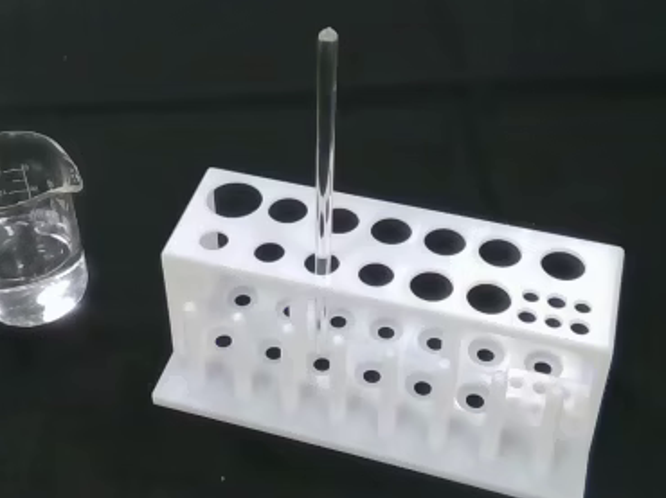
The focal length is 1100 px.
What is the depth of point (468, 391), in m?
0.56
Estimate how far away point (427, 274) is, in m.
0.56
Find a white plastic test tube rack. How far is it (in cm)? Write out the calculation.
Location: (454, 364)
Edge pixels: (168, 293), (605, 381)
Size in pixels = sqrt((605 - 168)^2 + (381 - 293)^2) = 446 px
Physical size: about 22.6 cm
Depth = focal length * physical size / size in pixels = 1100 * 22.6 / 446 = 55.7 cm
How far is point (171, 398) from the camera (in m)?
0.60
